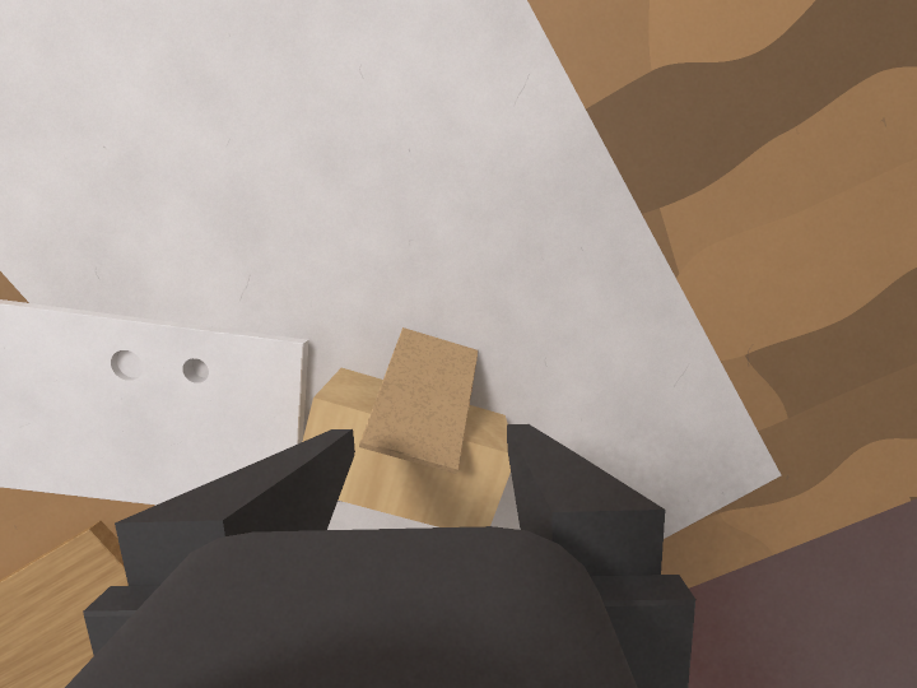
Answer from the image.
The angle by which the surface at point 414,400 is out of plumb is 31 degrees.
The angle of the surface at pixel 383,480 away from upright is 90 degrees.
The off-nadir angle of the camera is 13 degrees.
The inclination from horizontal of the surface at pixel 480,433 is 90 degrees.
